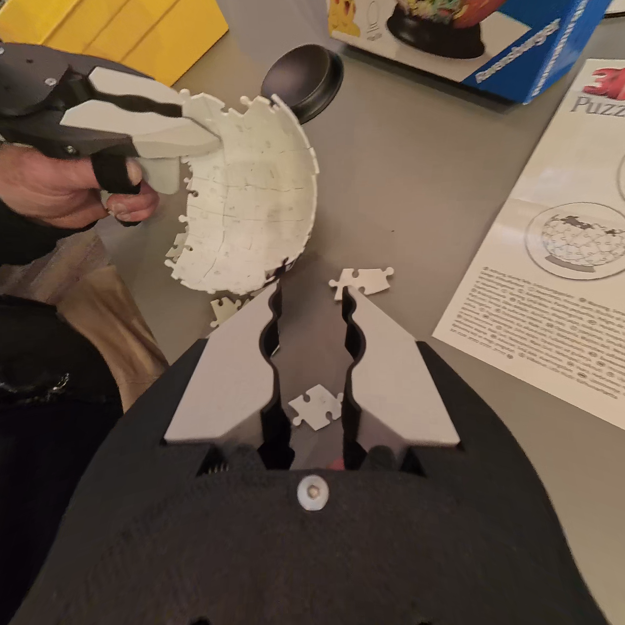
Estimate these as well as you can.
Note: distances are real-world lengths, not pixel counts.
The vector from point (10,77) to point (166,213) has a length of 14 cm.
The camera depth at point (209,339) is 9 cm.
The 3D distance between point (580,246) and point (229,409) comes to 20 cm.
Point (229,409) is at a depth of 7 cm.
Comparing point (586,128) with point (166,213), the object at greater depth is point (166,213).
